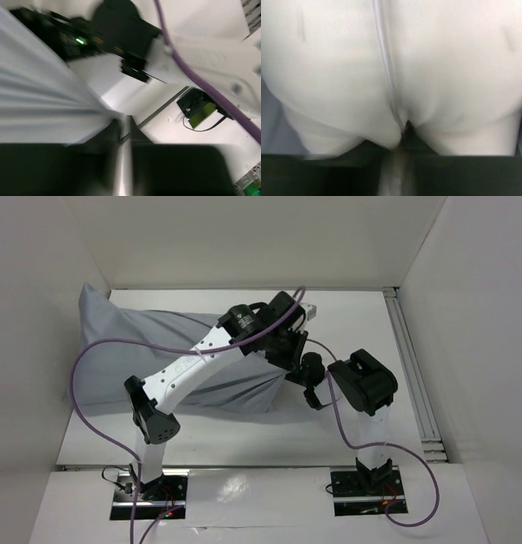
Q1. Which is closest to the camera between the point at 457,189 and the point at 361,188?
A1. the point at 457,189

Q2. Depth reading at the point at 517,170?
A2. 3.1 cm

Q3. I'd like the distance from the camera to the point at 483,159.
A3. 3.2 cm

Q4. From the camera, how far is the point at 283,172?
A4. 3.3 cm

